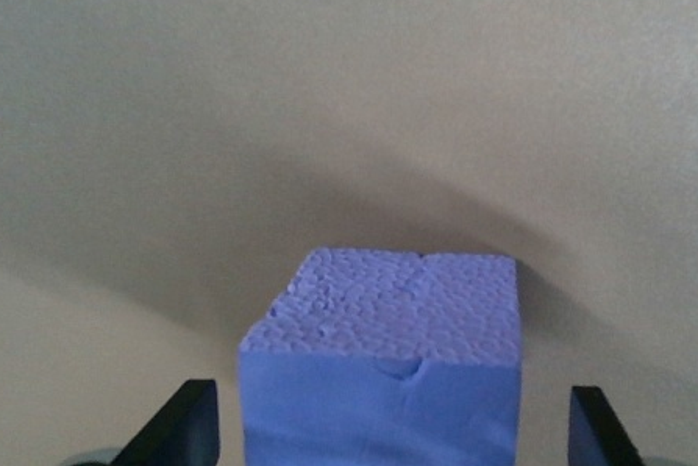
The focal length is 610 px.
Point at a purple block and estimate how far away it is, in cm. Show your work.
Pixel: (381, 366)
Opposite edges: (242, 401), (517, 401)
Apparent size = 517 − 242 = 275 px
Physical size ≈ 5.8 cm
Distance = focal length × physical size ÷ apparent size = 610 × 5.8 ÷ 275 = 12.9 cm
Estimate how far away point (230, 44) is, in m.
0.166
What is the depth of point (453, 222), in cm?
17.3
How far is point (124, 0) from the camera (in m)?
0.165
